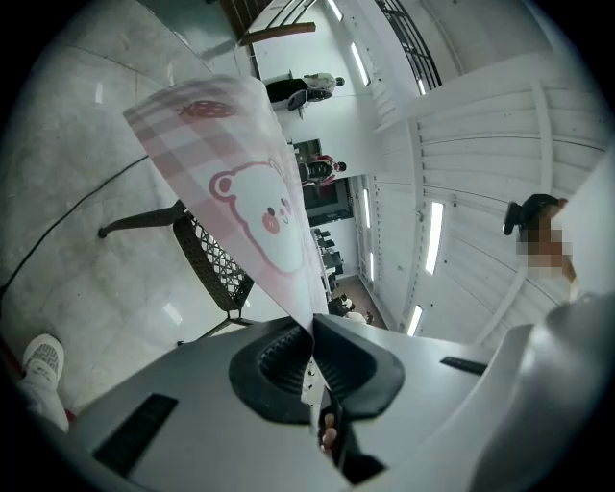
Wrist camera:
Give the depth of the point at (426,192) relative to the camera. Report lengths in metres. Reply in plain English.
The depth of the point at (426,192) is 1.97 m.
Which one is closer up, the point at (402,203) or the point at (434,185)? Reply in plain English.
Of the point at (402,203) and the point at (434,185), the lower depth value goes to the point at (434,185).
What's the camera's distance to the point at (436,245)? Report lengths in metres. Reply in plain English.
The depth of the point at (436,245) is 2.04 m.
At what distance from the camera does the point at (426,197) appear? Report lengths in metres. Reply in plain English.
The point at (426,197) sits 2.01 m from the camera.
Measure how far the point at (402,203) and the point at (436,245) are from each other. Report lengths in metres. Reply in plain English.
distance from the point at (402,203) to the point at (436,245) is roughly 1.08 m
